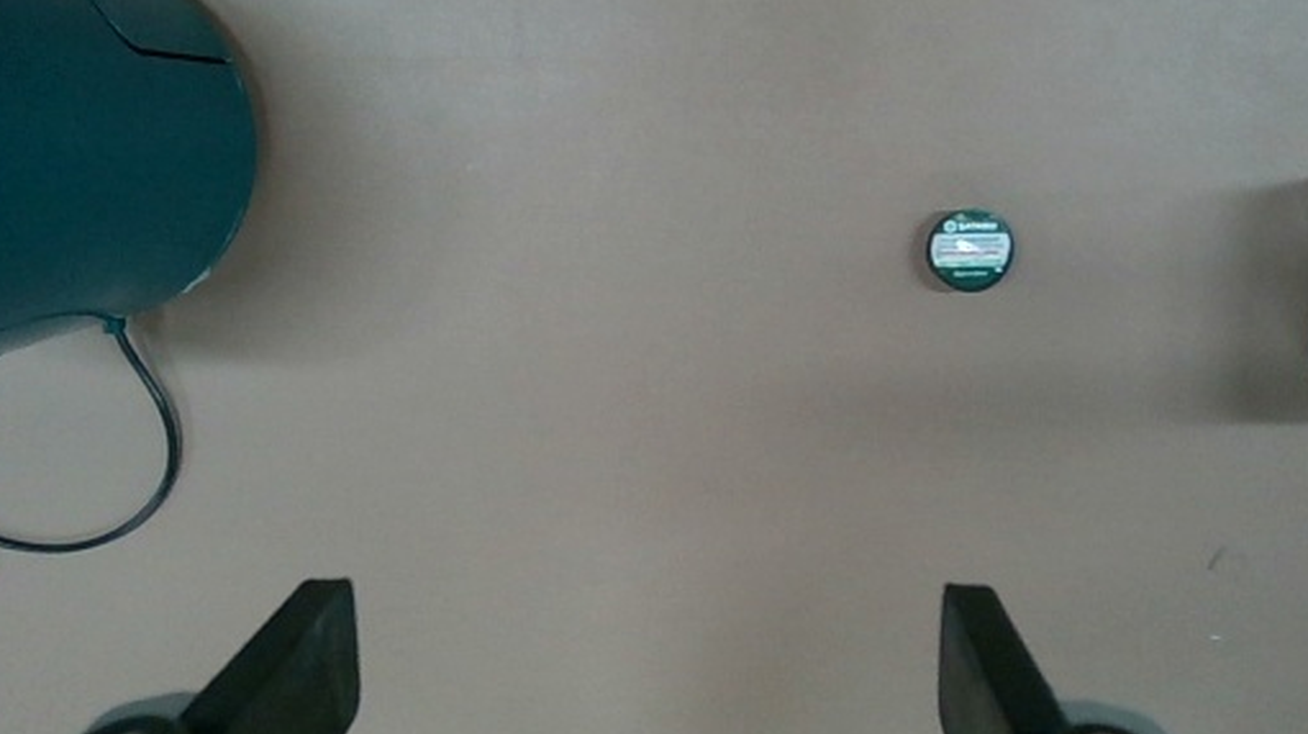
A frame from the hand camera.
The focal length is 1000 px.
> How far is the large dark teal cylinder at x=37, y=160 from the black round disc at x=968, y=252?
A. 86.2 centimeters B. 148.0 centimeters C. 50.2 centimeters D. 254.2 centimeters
C.
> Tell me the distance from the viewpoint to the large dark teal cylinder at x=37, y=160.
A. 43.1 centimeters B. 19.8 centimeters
A.
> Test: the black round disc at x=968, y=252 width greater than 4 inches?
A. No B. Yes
A.
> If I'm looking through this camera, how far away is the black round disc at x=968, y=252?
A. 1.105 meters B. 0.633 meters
B.
